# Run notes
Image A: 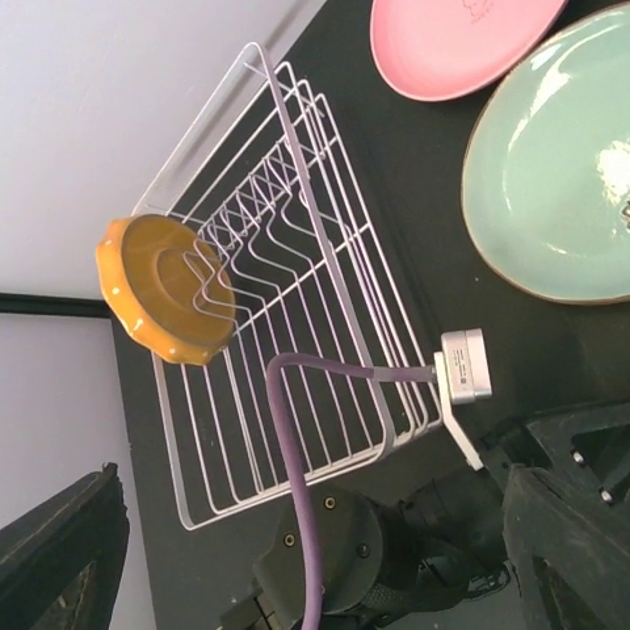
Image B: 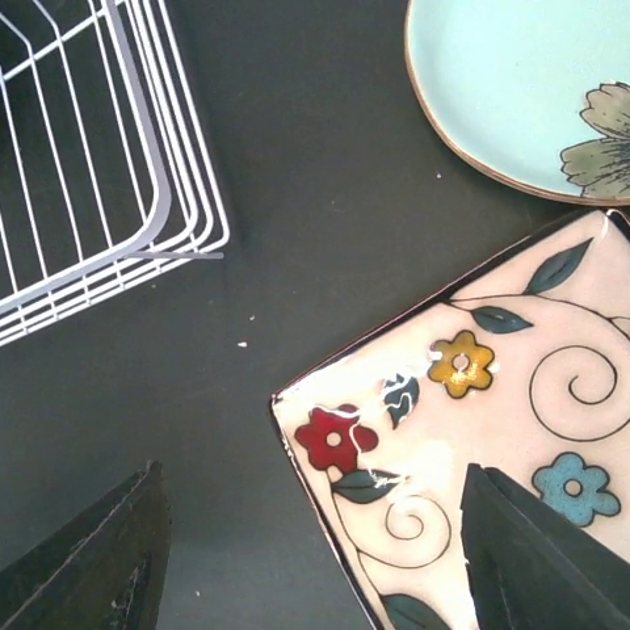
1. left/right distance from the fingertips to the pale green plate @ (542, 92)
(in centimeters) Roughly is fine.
12 to the right
